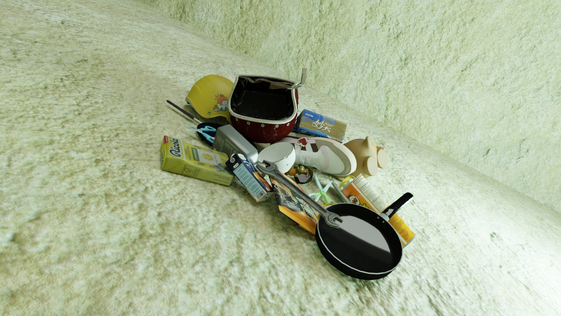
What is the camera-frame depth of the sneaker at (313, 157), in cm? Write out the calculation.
Edge pixels: (279, 141), (356, 163)
Physical span across the line of sight ~ 25.2 cm
Span in the image = sqrt((356 - 279)**2 + (163 - 141)**2) = 80 px
Focal length ~ 400 px
Distance from the camera = focal length * physical span / span in the image = 400 * 25.2 / 80 = 126.0 cm
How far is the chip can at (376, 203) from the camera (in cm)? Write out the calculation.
Edge pixels: (346, 177), (407, 244)
Physical span across the line of sight ~ 24.4 cm
Span in the image = sqrt((407 - 346)**2 + (244 - 177)**2) = 91 px
Distance from the camera = focal length * physical span / span in the image = 400 * 24.4 / 91 = 107.3 cm
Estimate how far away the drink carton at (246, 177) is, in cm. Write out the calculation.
Edge pixels: (231, 155), (267, 198)
Physical span across the line of sight ~ 13.9 cm
Span in the image = sqrt((267 - 231)**2 + (198 - 155)**2) = 56 px
Distance from the camera = focal length * physical span / span in the image = 400 * 13.9 / 56 = 99.3 cm
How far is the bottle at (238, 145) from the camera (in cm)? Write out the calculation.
Edge pixels: (215, 133), (258, 157)
Physical span across the line of sight ~ 13.0 cm
Span in the image = sqrt((258 - 215)**2 + (157 - 133)**2) = 49 px
Distance from the camera = focal length * physical span / span in the image = 400 * 13.0 / 49 = 106.1 cm
